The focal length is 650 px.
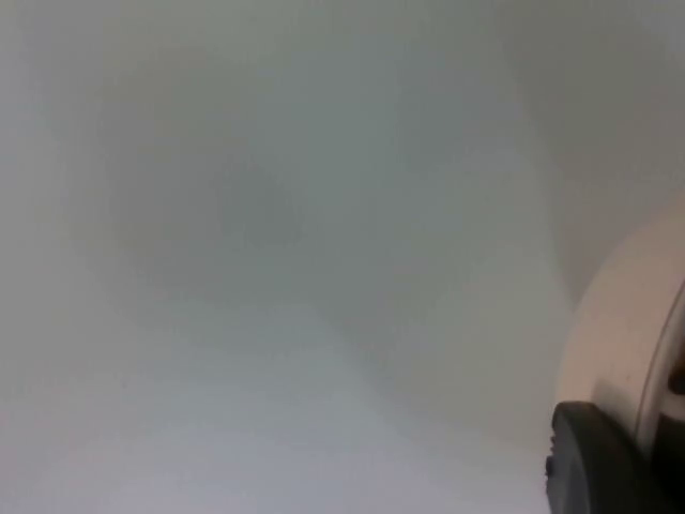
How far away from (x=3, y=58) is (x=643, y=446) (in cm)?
21.0

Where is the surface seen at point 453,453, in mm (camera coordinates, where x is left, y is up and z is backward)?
(-36, -63, -226)

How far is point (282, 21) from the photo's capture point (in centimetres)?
20.9

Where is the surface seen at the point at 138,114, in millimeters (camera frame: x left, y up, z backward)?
(67, 50, -212)

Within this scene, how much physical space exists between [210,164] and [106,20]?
5.4 centimetres

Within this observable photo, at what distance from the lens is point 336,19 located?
209 mm

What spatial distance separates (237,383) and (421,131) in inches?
4.08

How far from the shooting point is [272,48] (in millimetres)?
210

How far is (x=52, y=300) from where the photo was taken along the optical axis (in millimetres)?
218

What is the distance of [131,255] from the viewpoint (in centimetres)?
21.7

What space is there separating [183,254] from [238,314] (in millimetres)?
27

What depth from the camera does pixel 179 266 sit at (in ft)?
0.713

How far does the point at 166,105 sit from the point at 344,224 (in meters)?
0.068

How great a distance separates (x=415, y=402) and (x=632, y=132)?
0.372ft

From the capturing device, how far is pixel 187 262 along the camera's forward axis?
0.217 meters

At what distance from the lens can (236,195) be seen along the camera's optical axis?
215 millimetres

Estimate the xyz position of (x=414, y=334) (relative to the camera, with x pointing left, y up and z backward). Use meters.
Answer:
(-0.023, -0.022, -0.221)

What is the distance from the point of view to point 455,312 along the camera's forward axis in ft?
0.722
